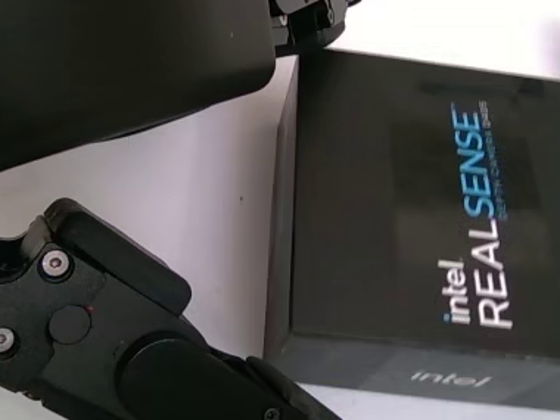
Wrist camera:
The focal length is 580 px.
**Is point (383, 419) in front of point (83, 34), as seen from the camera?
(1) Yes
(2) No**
(2)

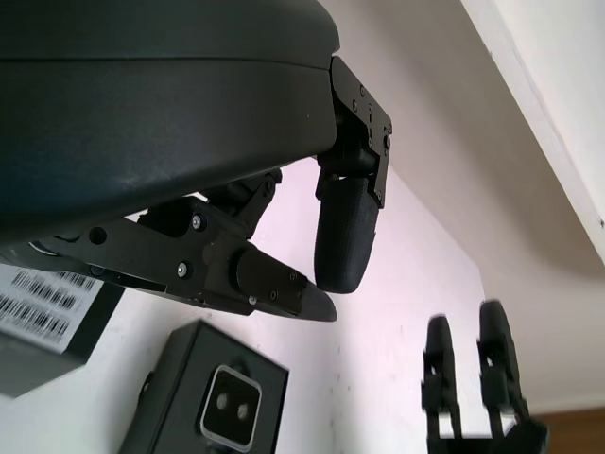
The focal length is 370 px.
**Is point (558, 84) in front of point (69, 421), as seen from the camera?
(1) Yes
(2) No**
(2)

